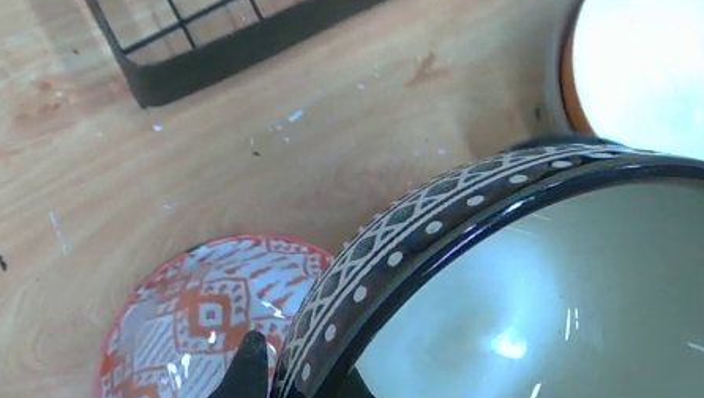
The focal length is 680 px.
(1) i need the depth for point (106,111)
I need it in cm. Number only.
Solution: 33.6
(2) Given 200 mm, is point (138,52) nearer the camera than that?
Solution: nope
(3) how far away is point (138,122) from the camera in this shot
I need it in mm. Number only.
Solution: 339
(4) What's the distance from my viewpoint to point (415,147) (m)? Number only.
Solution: 0.367
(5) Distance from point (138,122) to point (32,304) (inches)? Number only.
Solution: 4.1
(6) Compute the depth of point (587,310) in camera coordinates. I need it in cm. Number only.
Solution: 15.6
